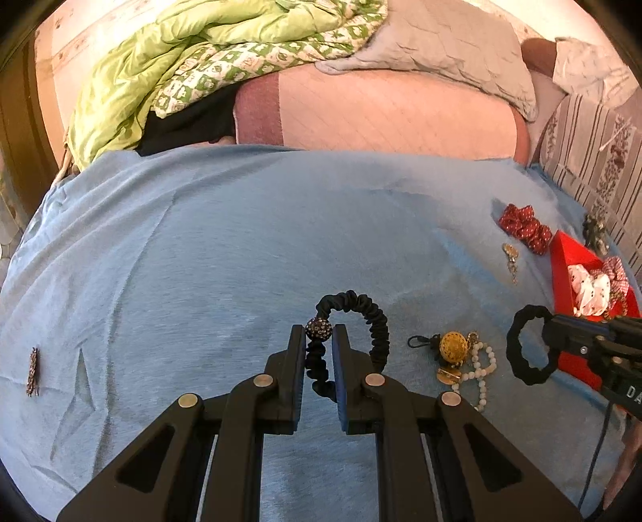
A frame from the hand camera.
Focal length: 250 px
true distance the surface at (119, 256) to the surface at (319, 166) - 0.328 m.
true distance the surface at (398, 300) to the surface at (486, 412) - 0.127 m.
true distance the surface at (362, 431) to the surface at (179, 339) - 0.167 m.
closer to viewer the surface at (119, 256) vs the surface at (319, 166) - The surface at (119, 256).
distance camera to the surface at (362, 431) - 0.067 m.
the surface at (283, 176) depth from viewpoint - 0.354 m.
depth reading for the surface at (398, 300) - 0.208 m.
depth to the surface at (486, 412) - 0.134 m.
